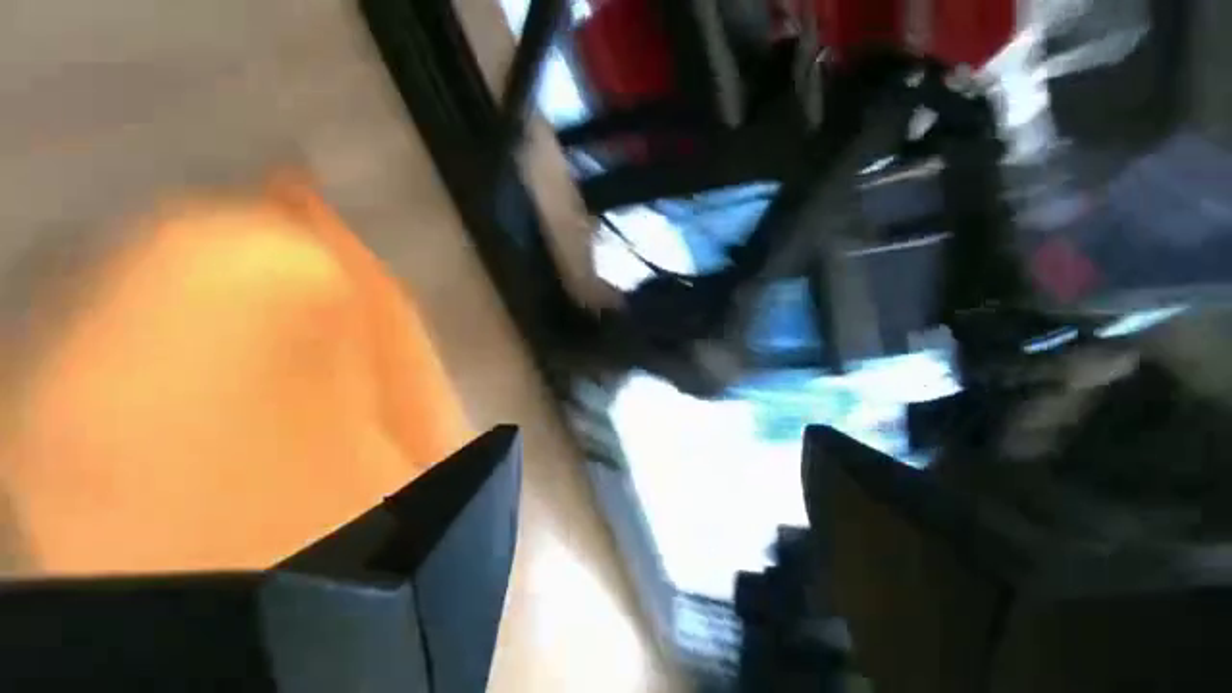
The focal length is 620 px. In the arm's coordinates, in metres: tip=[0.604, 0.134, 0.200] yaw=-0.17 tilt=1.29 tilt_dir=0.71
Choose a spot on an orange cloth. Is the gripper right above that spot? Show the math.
Orange cloth: pixel (212, 385)
Where the gripper would land: (19, 537)
Error right in the picture: about 0.040 m
Error up in the picture: about 0.065 m
Picture right, in the arm's axes = (cos(yaw), sin(yaw)) = (cos(-0.17), sin(-0.17)) = (0.986, -0.169)
Picture up, in the arm's axes = (-sin(yaw), cos(yaw)) = (0.169, 0.986)
Move = error right * picture right + error up * picture up = 0.040 * (0.986, -0.169) + 0.065 * (0.169, 0.986) = (0.050, 0.057) m
New position = tip + move = (0.604, 0.134) + (0.050, 0.057) = (0.654, 0.191) m
Length of the move = sqrt(0.050^2 + 0.057^2) = 0.076 m
Lined up (within 0.02 m)? 0.076 >= 0.02, so no
